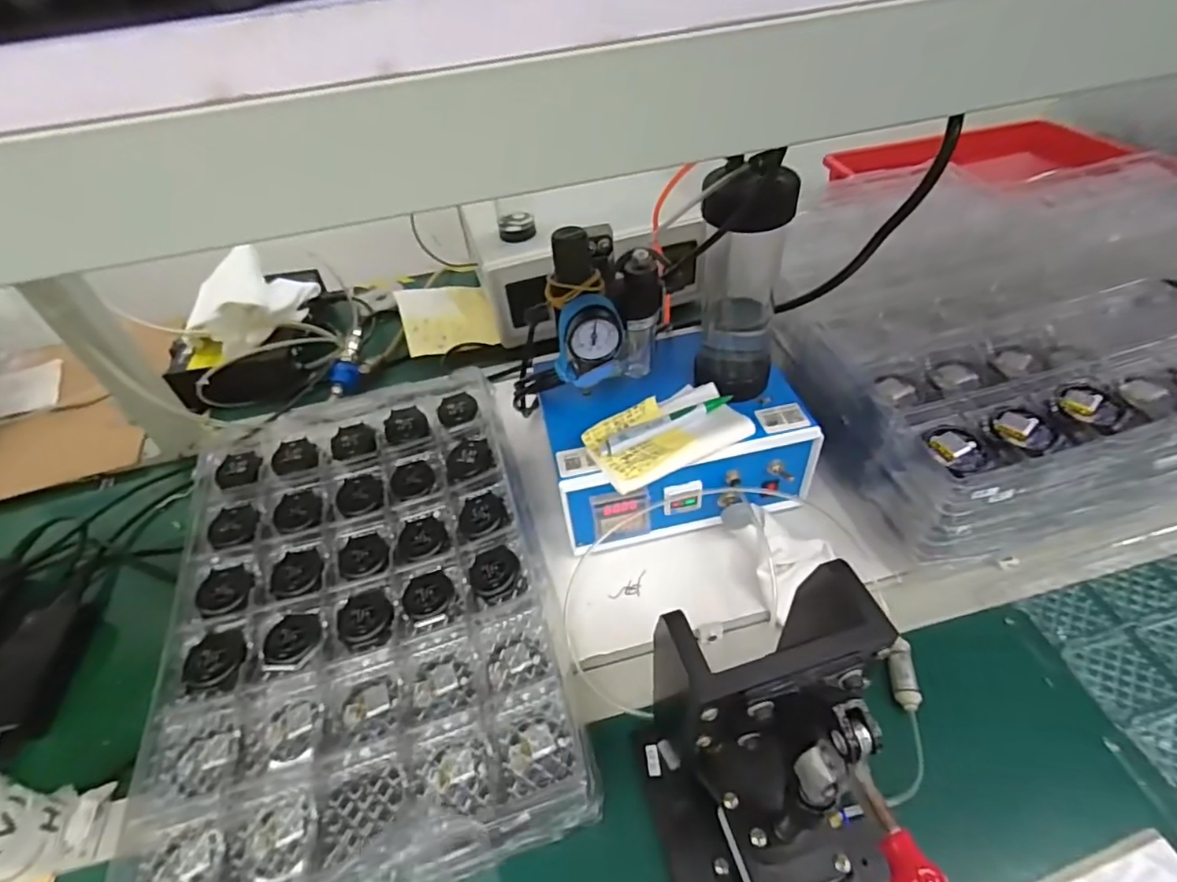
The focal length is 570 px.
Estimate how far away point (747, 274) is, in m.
0.426
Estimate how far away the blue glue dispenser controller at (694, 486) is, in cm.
56.1
